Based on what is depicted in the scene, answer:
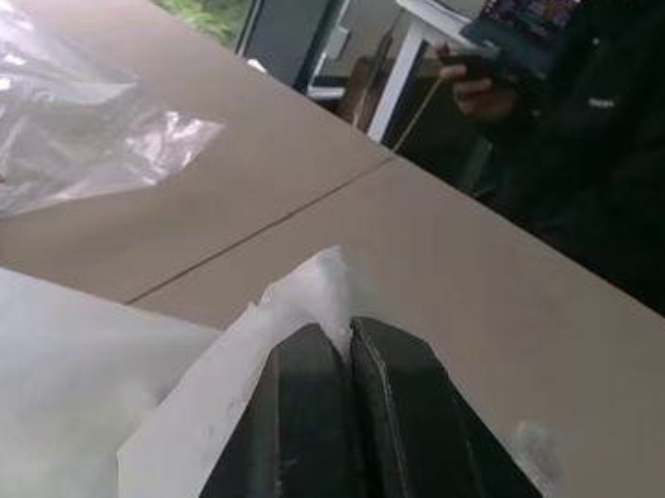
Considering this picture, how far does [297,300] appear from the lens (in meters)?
0.10

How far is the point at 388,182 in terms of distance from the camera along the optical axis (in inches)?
24.24

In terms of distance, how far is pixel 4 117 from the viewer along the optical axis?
0.35m

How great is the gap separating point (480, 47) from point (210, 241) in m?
0.71

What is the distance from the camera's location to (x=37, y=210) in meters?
0.34

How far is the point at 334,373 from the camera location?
78mm

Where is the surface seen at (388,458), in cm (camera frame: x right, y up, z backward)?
(0.5, -1.9, -6.7)

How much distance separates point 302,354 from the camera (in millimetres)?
82

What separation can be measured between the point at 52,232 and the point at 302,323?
0.27m

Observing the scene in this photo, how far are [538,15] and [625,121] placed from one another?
0.21 m

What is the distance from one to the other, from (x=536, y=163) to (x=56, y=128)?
68.9 cm

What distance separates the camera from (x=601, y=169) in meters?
0.91

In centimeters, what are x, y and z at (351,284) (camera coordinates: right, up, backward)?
(0.2, -0.5, -10.6)

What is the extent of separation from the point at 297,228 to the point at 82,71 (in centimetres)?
15.7

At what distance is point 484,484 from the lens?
0.07 m

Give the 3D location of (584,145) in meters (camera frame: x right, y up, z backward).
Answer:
(0.300, 0.123, -0.914)

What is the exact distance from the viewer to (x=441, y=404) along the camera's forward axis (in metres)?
0.07
